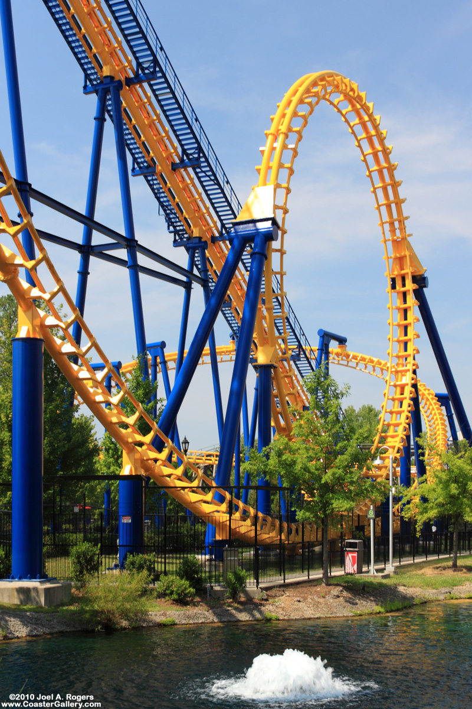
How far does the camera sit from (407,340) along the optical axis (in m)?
35.8

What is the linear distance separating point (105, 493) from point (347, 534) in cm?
1101

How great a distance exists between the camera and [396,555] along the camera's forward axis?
30.3 metres

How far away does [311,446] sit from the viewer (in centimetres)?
2059

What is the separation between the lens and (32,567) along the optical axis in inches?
613

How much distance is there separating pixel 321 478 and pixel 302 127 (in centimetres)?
1392

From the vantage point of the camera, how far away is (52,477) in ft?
58.4

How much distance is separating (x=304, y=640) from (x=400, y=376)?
74.2 ft

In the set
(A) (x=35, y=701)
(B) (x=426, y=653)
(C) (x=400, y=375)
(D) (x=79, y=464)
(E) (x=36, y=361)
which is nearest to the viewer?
(A) (x=35, y=701)

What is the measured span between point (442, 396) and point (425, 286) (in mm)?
14210

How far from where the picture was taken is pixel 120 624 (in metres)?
15.5

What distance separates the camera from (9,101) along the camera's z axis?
18.5 metres

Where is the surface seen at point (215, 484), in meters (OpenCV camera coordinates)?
(-0.58, 3.71, 20.86)

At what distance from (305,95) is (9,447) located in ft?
56.4

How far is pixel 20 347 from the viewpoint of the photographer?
53.3 ft

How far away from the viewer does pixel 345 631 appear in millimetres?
15773

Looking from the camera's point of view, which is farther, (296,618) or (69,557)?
(69,557)

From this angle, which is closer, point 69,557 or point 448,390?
point 69,557

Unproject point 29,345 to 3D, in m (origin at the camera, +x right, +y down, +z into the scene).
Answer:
(-4.59, -0.20, 16.25)

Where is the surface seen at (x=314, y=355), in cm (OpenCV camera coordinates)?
(491, 6, 4556)

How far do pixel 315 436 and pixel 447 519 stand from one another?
16832mm

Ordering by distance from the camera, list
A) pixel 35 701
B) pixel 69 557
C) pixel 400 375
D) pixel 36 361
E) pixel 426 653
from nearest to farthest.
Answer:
1. pixel 35 701
2. pixel 426 653
3. pixel 36 361
4. pixel 69 557
5. pixel 400 375

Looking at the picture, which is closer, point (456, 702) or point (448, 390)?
point (456, 702)
